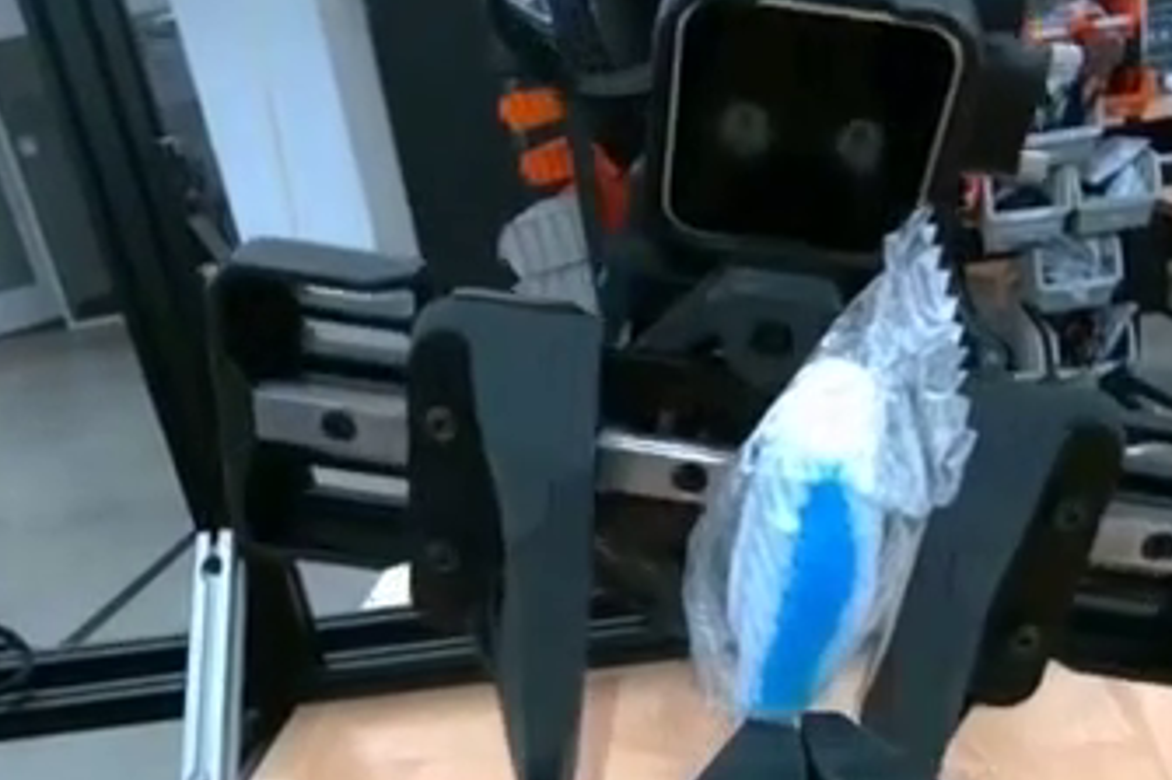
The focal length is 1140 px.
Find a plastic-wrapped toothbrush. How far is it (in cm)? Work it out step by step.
Position in the image: (830, 491)
Edge pixels: (764, 420), (921, 525)
Span in the image = sqrt((921 - 764)^2 + (525 - 420)^2) = 189 px
True span ≈ 1.9 cm
Distance = focal length * true span / span in the image = 1140 * 1.9 / 189 = 11.5 cm
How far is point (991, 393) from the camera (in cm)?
16.8
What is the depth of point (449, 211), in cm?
394.1
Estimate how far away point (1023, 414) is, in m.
0.17
